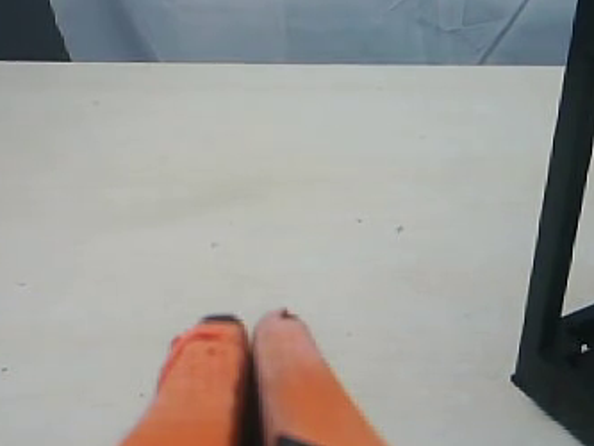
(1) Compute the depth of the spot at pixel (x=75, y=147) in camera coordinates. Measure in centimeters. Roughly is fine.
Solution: 59
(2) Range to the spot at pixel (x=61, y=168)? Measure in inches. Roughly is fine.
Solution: 22
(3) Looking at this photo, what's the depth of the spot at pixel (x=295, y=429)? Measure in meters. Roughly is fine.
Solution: 0.09
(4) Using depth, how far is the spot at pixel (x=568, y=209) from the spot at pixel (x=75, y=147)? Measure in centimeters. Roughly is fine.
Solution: 35
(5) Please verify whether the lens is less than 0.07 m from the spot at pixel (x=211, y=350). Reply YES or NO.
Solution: NO
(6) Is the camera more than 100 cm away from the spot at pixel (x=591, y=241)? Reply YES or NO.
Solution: NO
